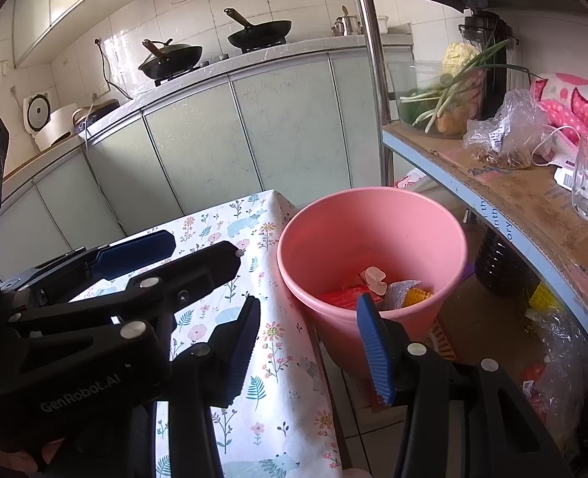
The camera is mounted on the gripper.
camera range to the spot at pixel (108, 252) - 121 mm.
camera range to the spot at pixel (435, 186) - 537 mm.
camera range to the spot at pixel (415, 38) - 724 mm.
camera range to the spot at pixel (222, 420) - 165 mm.
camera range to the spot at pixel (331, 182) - 1142 mm.
